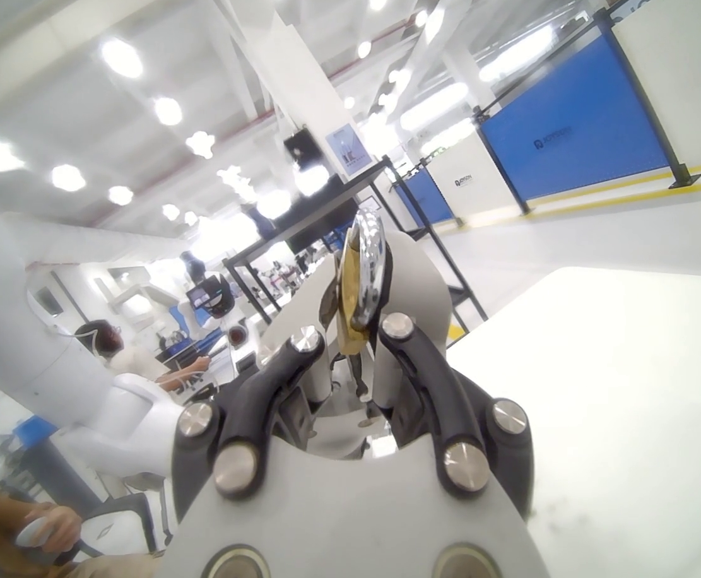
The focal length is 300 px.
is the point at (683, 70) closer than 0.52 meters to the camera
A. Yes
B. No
B

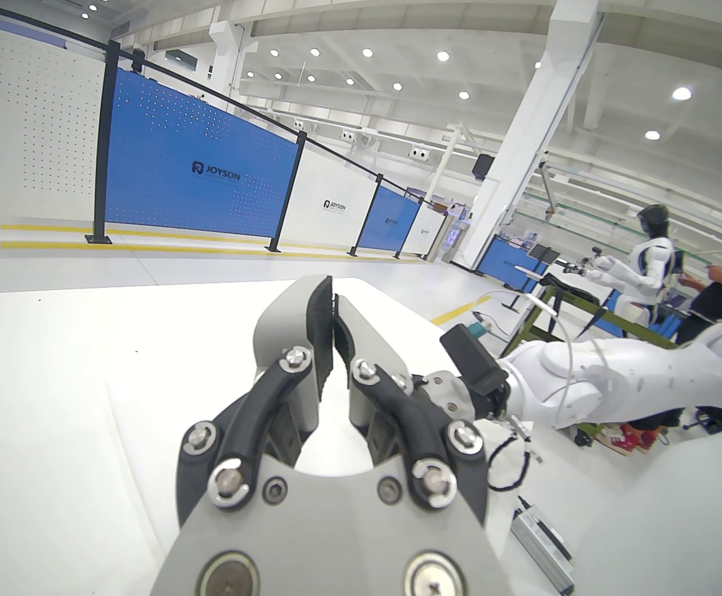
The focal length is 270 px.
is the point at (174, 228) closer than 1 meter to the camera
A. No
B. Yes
A

